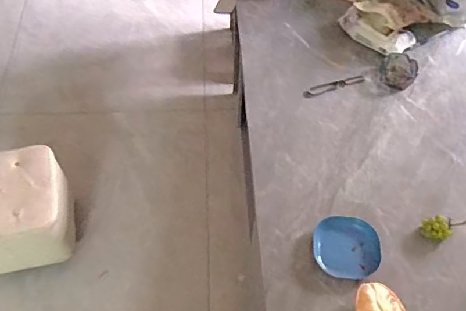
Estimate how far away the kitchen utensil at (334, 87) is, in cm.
111.8
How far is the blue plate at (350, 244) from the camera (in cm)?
88.4
